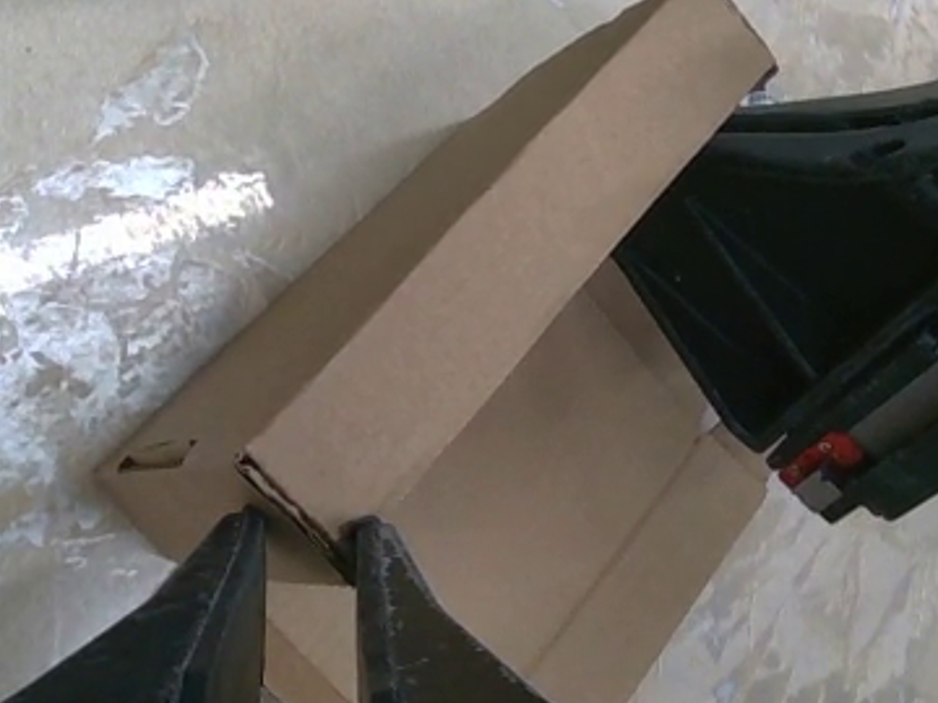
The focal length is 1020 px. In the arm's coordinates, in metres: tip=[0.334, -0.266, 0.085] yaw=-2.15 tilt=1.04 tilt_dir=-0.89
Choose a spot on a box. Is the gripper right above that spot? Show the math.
Box: at (462, 378)
Spot straight below the gripper: (309, 540)
Gap right in the image ≈ 0.020 m
Gap up in the image ≈ 0.024 m
Image right, in the arm's axes = (cos(yaw), sin(yaw)) = (cos(-2.15), sin(-2.15)) = (-0.547, -0.837)
Image up, in the arm's axes = (-sin(yaw), cos(yaw)) = (0.837, -0.547)
Move = gap right × image right + gap up × image up = 0.020 × (-0.547, -0.837) + 0.024 × (0.837, -0.547) = (0.009, -0.030) m
Goal = tip + move = (0.334, -0.266) + (0.009, -0.030) = (0.343, -0.296) m
Distance to move = √(0.009² + (-0.030)²) = 0.031 m
Lined up (within 0.02 m)? 0.031 ≥ 0.02, so no
